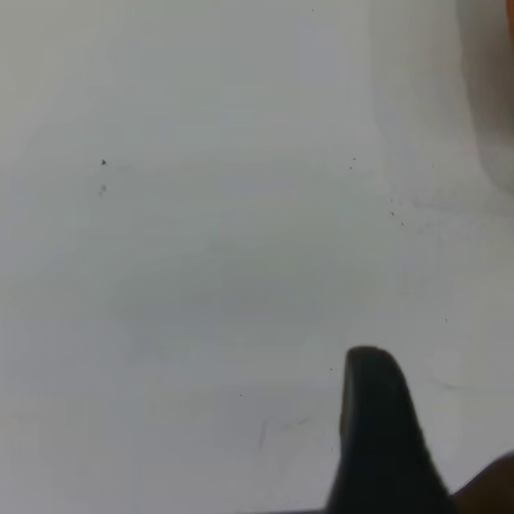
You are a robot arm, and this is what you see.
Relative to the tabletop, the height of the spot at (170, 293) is 0 cm.
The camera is 43 cm above the tabletop.
